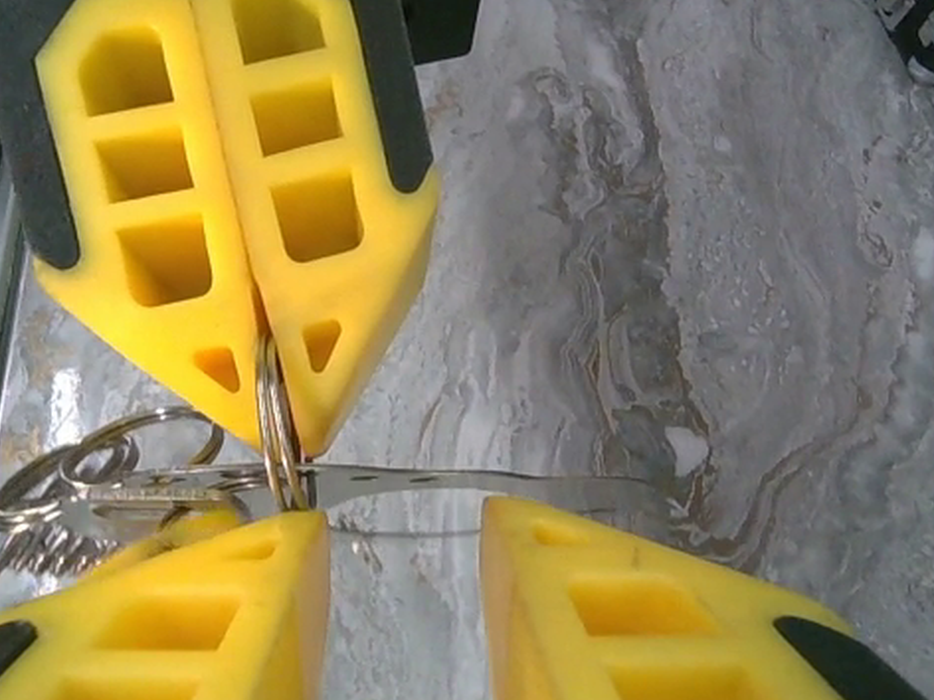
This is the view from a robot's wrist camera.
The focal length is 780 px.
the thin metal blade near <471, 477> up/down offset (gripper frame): Down: 151 mm.
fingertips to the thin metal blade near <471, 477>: 237 mm.
